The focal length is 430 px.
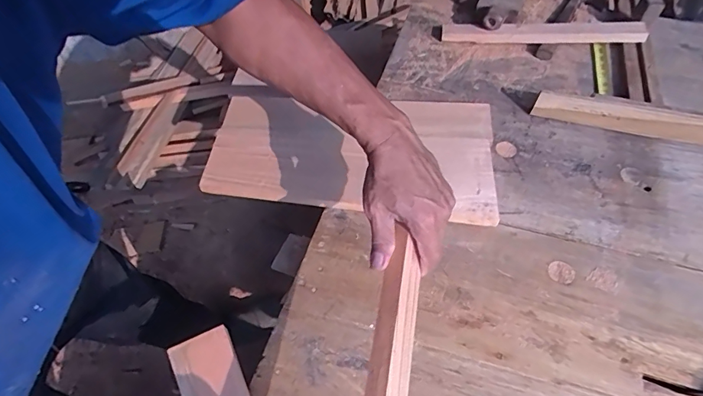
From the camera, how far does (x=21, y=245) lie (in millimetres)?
305

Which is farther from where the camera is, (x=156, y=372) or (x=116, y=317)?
(x=156, y=372)

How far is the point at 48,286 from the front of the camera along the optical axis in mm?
355

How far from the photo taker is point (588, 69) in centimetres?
87.4

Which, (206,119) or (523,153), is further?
(206,119)

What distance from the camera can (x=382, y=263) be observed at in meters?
0.398

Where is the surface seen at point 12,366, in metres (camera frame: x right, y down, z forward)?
(-0.282, 0.140, 0.361)

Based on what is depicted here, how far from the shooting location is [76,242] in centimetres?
36.8

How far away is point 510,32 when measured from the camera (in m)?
0.909

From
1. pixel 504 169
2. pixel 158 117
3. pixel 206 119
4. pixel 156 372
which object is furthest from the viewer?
pixel 206 119

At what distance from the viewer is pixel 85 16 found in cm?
30.3

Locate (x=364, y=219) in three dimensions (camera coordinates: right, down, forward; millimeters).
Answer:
(19, 32, 653)

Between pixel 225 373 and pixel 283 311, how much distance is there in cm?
10.5

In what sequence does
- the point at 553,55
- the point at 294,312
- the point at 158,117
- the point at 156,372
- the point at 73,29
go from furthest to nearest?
the point at 158,117
the point at 156,372
the point at 553,55
the point at 294,312
the point at 73,29

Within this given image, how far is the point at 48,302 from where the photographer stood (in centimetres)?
36.5

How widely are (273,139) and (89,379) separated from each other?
0.929 meters

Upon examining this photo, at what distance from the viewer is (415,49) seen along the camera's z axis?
0.940 metres

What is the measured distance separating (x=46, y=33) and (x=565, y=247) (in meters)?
0.644

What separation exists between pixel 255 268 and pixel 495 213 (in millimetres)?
931

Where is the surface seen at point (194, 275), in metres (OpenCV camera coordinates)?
(-0.508, 0.252, 1.406)

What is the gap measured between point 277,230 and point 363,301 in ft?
2.820

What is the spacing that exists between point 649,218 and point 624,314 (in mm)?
168

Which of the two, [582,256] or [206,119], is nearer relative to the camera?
[582,256]
